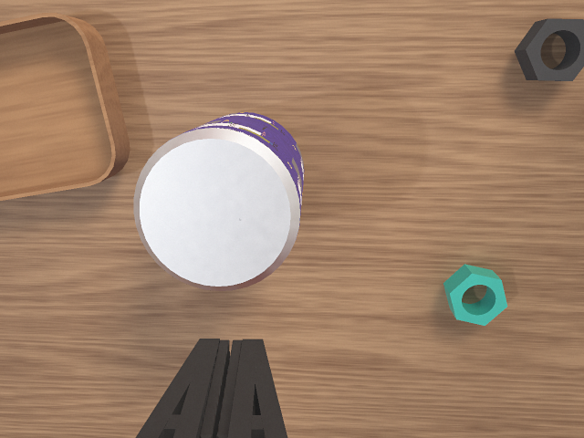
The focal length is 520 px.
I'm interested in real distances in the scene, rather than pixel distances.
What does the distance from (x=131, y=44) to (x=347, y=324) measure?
0.227 meters

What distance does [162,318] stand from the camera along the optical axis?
35.8cm

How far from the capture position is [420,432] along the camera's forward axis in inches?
14.69

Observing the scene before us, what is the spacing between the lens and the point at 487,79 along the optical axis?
30.8cm

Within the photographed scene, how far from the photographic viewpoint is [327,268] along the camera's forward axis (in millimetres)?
343

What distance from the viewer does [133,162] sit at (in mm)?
329

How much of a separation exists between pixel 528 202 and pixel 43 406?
0.371 m

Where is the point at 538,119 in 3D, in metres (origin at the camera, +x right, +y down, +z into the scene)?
(0.147, -0.060, 0.312)

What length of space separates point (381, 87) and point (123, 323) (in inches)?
9.27

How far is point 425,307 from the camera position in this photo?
13.67 inches

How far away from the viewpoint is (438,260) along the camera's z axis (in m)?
0.338

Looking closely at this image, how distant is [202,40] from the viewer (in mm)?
308

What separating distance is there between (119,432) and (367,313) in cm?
20.8

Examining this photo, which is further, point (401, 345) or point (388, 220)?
point (401, 345)

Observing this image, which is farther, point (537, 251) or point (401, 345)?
point (401, 345)

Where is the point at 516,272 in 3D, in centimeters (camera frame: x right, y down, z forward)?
(14.5, 3.5, 33.8)
